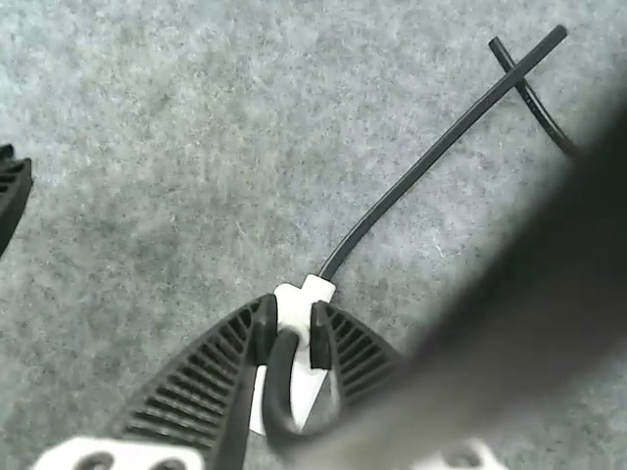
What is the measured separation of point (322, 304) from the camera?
0.417 feet

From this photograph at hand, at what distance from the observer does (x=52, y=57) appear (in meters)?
0.19

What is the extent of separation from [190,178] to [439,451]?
143 mm

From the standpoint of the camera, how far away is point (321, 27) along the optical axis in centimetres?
19.2

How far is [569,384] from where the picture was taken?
17.1 cm

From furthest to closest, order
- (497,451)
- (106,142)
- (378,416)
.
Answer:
(106,142), (497,451), (378,416)

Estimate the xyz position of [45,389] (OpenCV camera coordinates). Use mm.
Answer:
(-106, 59, 169)

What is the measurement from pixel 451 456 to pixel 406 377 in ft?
0.07

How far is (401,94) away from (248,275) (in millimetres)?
99

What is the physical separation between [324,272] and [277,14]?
0.11m

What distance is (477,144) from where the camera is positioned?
0.18m

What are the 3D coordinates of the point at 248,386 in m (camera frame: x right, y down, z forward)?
(-0.017, 0.034, 0.100)

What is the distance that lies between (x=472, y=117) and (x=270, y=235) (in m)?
0.10

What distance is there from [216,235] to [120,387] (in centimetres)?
6.8

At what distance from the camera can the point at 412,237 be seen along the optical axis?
0.586 ft

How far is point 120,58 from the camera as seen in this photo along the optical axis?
0.620ft

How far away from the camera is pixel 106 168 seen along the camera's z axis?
182mm

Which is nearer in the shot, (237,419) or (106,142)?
(237,419)

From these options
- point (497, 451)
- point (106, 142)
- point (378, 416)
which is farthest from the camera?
point (106, 142)

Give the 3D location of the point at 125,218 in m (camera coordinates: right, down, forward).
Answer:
(-0.080, -0.007, 0.179)

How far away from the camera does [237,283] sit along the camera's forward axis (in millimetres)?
175

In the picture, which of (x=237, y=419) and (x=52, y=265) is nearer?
(x=237, y=419)

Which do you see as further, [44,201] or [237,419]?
[44,201]
